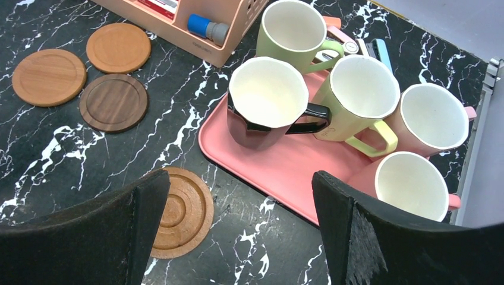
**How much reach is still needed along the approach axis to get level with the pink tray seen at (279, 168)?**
12.1 centimeters along the approach axis.

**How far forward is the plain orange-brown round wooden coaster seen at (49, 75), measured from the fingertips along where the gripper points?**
Approx. 22.2 centimeters.

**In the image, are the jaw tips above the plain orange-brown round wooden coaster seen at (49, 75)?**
No.

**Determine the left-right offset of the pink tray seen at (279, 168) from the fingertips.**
Approximately 4.6 centimeters right.

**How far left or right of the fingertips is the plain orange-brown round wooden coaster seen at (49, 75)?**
Roughly 27.0 centimeters left.

